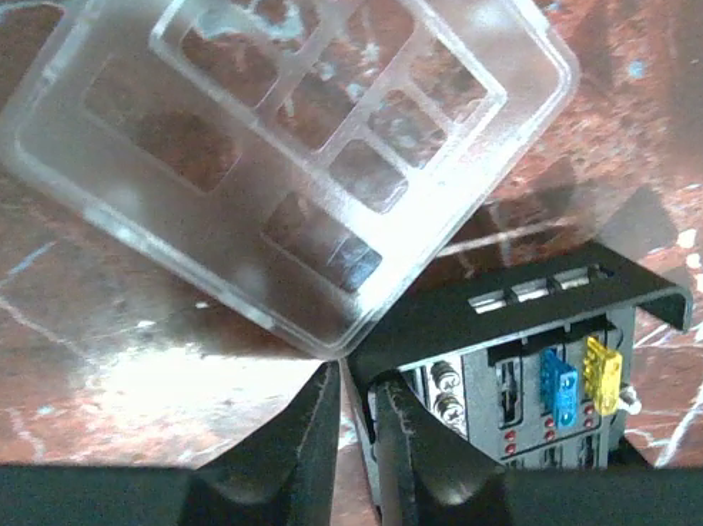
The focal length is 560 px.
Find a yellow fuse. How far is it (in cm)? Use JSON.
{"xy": [602, 361], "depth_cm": 14.3}
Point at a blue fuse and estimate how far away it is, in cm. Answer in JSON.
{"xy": [558, 375], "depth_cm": 14.1}
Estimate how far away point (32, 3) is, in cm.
10.6
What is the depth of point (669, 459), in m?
0.218
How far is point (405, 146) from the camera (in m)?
0.115
